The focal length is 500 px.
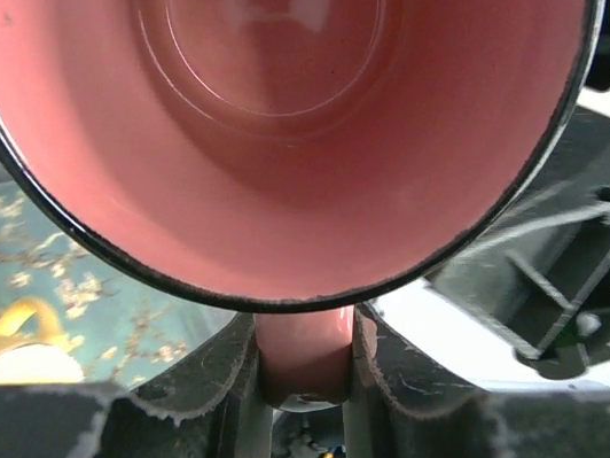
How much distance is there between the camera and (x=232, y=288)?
79mm

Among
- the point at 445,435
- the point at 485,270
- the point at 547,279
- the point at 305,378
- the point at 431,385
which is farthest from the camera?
the point at 547,279

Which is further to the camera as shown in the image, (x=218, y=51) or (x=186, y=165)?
(x=218, y=51)

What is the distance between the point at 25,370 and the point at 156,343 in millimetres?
201

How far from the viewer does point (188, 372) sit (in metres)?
0.079

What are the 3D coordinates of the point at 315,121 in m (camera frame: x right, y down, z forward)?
(0.003, -0.027, 0.125)

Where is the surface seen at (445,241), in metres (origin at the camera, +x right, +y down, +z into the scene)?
(0.022, 0.002, 0.079)

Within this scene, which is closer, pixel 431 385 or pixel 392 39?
pixel 431 385

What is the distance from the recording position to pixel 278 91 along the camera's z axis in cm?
12.6

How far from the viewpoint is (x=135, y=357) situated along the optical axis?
410 mm

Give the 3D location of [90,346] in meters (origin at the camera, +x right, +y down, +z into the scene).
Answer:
(-0.164, 0.089, 0.379)

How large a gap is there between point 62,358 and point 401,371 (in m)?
0.223

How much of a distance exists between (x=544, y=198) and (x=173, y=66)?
129mm

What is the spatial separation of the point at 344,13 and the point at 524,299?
0.132 meters

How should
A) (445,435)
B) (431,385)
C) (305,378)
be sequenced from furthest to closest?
1. (305,378)
2. (431,385)
3. (445,435)

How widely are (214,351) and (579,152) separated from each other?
0.168 m

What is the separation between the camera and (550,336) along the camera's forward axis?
0.196m

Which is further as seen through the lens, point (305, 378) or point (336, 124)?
point (336, 124)

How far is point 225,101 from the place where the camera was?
0.407 ft

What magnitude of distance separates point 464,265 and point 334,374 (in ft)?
0.296

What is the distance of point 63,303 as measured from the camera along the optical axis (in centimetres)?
37.1

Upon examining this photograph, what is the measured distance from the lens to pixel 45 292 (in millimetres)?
361

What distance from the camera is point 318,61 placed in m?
0.126
